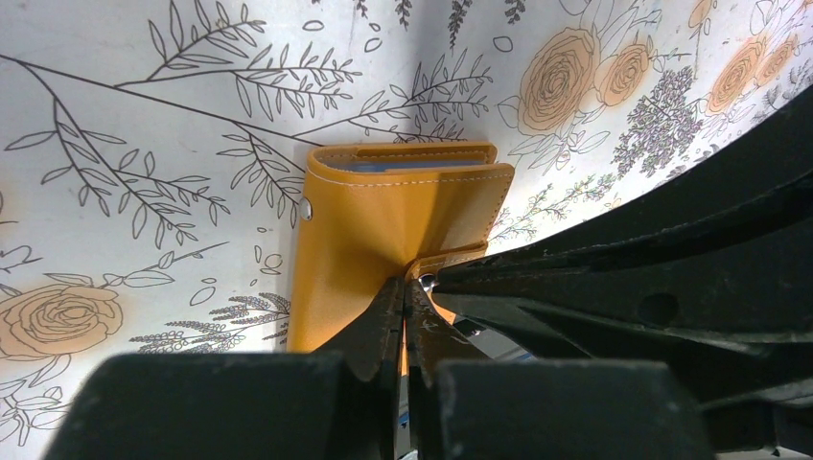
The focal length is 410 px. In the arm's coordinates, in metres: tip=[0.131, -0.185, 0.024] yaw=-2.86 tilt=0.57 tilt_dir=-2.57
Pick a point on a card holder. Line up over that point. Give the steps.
Card holder: pixel (399, 220)
Going straight down, the gripper lands at: (379, 257)
Offset right in the image ≈ -0.001 m
Offset up in the image ≈ 0.030 m
Image right, in the arm's axes = (cos(yaw), sin(yaw)) = (cos(-2.86), sin(-2.86)) = (-0.961, -0.278)
Image up, in the arm's axes = (-sin(yaw), cos(yaw)) = (0.278, -0.961)
Move = offset right * image right + offset up * image up = -0.001 * (-0.961, -0.278) + 0.030 * (0.278, -0.961) = (0.009, -0.029) m
Goal = tip + move = (0.131, -0.185) + (0.009, -0.029) = (0.140, -0.214) m
Length of the move = sqrt(0.009^2 + (-0.029)^2) = 0.030 m
Lined up before moving (within 0.02 m)? 0.030 >= 0.02, so no
